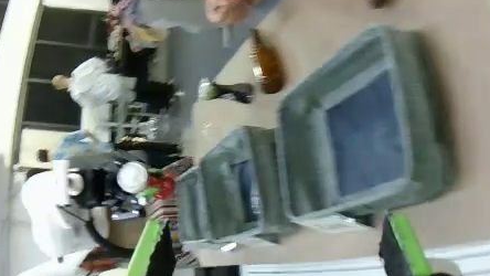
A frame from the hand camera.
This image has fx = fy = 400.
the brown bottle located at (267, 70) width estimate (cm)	6.4
